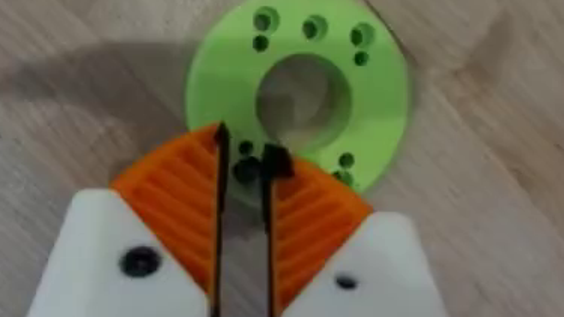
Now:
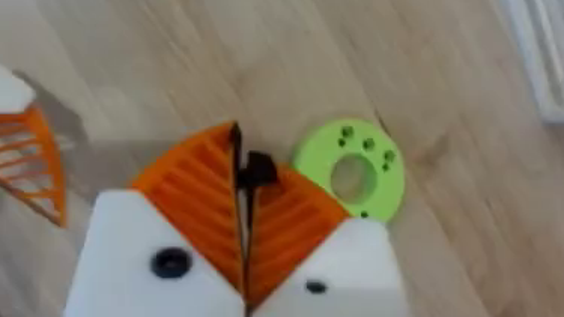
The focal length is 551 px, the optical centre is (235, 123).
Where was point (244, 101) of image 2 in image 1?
[96, 26]
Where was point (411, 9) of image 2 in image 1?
out of view
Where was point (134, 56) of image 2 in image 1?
out of view
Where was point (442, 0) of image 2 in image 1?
out of view
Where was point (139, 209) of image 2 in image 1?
moved
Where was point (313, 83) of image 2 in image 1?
out of view
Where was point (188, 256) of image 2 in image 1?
on the gripper
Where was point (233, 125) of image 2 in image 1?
moved
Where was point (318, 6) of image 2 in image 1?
out of view
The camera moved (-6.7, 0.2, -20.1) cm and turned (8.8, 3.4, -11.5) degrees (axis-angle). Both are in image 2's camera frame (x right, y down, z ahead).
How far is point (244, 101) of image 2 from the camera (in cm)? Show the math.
Match in image 1: (96, 26)
Lens distortion: small
With the camera's turn undone = (96, 26) rotated by (-8.8, -3.4, 11.5) degrees = (78, 81)
Disparity in x = 78 - 244 = -166 px
Pixels from centre = 78 - 235 = -157 px
Depth = (focal length * move right - pixels from centre * move ahead) / disparity = (551 * (-6.7) - (-157) * (-20.1)) / (-166) = (-3691.7 - 3155.7) / (-166) = -6847.4 / (-166) = 41.2 cm
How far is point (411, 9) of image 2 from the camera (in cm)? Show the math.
Match in image 1: out of view, so can't triangulate
Depth by eye ≈ 44.6 cm
